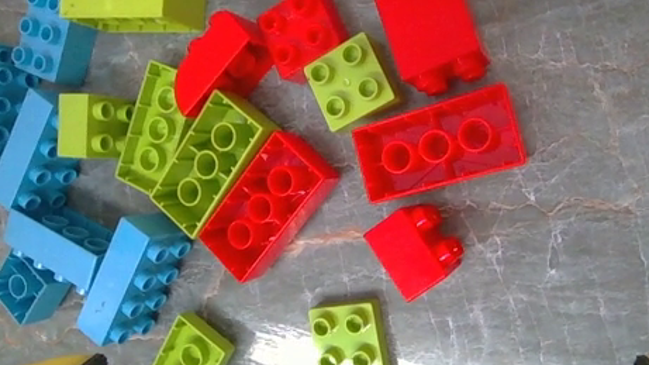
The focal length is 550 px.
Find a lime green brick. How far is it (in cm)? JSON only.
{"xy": [230, 128], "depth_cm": 25.8}
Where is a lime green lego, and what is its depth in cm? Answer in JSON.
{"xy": [189, 364], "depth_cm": 27.3}
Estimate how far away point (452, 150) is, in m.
0.215
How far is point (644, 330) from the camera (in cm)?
21.1
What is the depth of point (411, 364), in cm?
24.4
